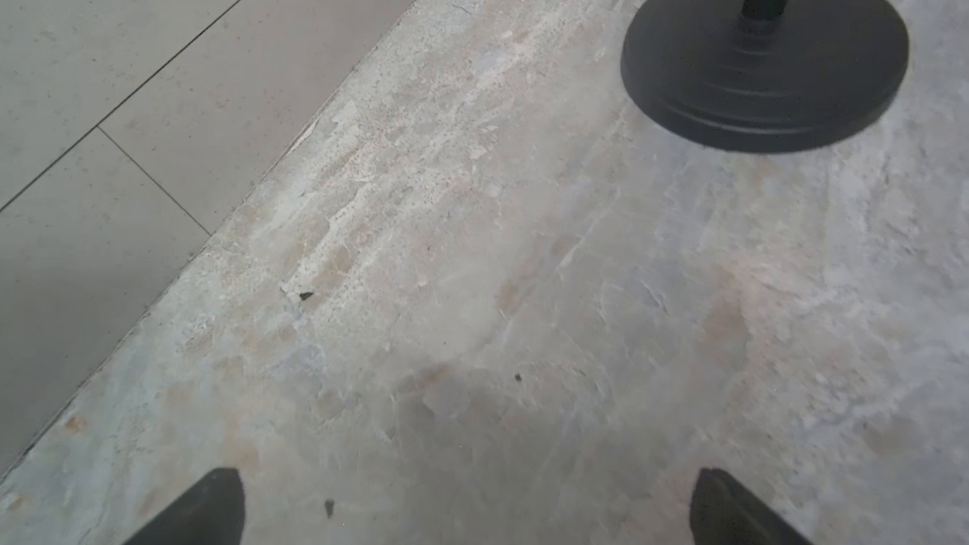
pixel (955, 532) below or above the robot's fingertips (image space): Below.
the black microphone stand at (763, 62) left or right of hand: Right.
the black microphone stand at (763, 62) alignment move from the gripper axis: 13 centimetres right, 5 centimetres up.
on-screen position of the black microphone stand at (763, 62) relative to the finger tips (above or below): Above.
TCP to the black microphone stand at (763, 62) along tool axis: 15 centimetres.
